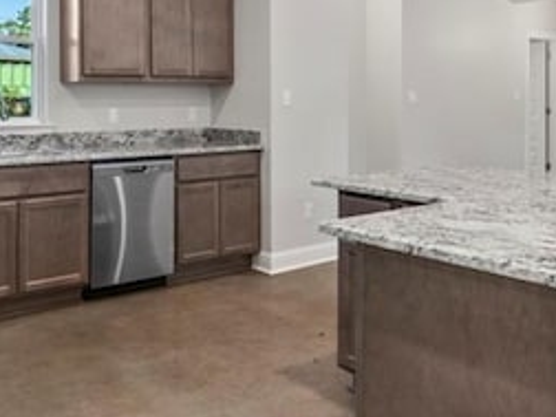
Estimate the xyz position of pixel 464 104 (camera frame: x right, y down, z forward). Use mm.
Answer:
(2044, -1184, 7713)

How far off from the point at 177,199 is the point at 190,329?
1046 millimetres

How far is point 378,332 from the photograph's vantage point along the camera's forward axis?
193cm

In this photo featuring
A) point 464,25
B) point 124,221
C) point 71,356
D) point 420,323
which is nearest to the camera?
point 420,323

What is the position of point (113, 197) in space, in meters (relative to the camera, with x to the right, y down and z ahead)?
(-1.03, -0.07, 4.11)

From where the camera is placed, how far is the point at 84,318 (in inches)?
151

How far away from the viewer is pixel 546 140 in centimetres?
884

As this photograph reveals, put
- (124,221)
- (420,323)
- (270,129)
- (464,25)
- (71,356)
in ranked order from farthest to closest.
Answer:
(464,25), (270,129), (124,221), (71,356), (420,323)

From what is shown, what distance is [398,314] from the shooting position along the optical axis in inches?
73.9

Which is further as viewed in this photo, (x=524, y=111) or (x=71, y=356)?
(x=524, y=111)

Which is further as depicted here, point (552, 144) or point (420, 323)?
point (552, 144)

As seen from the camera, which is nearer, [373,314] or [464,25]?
[373,314]

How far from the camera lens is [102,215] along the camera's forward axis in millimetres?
4076

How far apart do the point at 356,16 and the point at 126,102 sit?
10.8ft

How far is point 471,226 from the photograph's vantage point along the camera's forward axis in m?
1.91

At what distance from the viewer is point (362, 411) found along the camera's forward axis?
200 centimetres

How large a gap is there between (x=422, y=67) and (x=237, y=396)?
5.16 meters

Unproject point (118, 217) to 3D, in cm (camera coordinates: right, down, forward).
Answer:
(-101, 5, 414)

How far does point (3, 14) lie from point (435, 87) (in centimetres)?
471

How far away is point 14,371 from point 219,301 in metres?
1.47

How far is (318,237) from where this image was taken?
5397mm

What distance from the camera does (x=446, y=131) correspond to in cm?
755

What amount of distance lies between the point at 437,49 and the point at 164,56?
12.3ft
